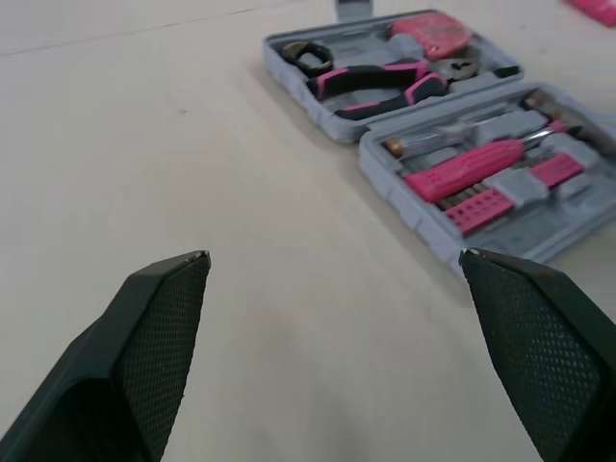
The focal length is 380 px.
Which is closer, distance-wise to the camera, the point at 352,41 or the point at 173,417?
the point at 173,417

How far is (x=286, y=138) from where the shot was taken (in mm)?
249

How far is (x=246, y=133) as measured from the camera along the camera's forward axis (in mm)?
247

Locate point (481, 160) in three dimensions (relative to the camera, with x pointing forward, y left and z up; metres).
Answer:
(0.236, -0.109, 0.046)

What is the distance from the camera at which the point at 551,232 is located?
21.9 cm

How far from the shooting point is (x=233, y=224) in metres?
0.202

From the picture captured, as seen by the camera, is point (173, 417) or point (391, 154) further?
point (391, 154)

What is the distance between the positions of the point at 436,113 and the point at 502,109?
0.223 ft

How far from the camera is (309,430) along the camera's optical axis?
0.147 m

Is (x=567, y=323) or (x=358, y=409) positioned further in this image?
(x=358, y=409)

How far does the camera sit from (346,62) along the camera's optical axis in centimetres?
28.8

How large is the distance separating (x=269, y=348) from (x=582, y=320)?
125 mm

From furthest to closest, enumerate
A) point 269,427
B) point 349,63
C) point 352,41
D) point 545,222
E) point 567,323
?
1. point 352,41
2. point 349,63
3. point 545,222
4. point 269,427
5. point 567,323

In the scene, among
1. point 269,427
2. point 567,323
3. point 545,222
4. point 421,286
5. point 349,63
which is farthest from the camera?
point 349,63

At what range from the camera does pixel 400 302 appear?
0.185m

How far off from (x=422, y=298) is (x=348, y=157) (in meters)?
0.105

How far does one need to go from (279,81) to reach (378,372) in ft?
0.709

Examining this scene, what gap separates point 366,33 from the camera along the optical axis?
328 millimetres

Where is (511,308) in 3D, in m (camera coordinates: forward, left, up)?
(0.079, -0.043, -0.016)

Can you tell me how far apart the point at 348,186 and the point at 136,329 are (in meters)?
0.182

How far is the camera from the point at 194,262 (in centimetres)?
8.9

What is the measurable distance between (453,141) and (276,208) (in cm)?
13.1

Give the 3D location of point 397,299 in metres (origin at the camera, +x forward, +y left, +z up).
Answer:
(0.186, -0.044, -0.033)
